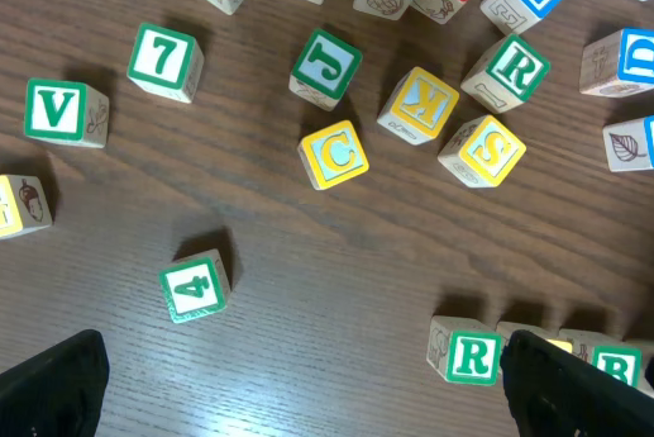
Query: Check whether the width of the yellow block near [330, 147] is under 0.02m.
Result: no
